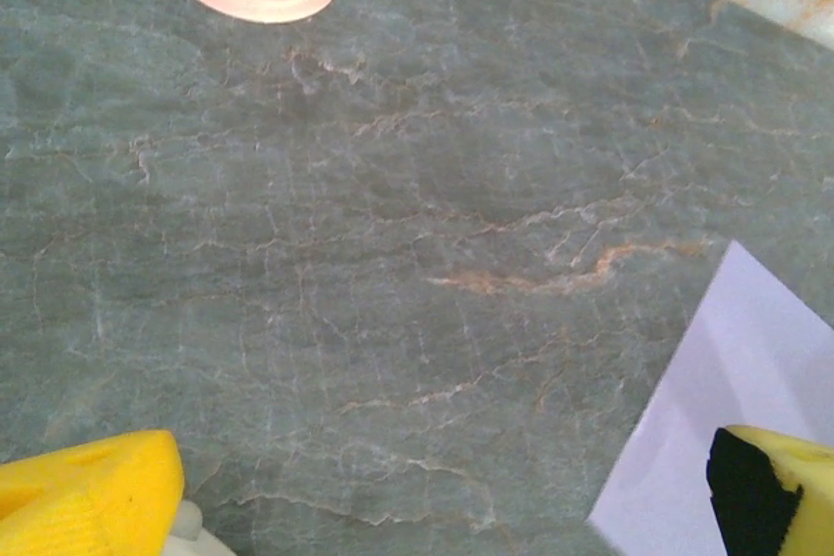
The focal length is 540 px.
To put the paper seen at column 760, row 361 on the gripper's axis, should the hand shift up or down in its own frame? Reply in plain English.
The gripper should go down.
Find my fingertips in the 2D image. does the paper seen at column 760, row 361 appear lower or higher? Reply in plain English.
In the 2D image, the paper seen at column 760, row 361 appears higher than the fingertips.
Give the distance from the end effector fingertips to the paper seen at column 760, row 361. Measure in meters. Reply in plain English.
Something like 0.271 m.
